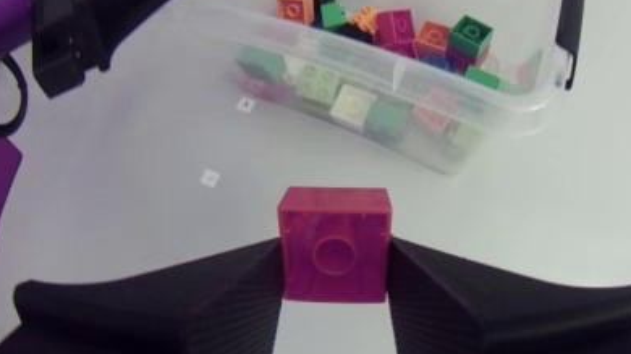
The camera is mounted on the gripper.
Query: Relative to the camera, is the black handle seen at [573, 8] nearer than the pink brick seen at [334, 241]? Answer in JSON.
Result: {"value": false}
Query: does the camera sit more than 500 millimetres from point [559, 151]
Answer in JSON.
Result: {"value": false}
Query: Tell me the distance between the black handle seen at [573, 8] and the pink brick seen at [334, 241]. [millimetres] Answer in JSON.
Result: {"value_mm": 154}
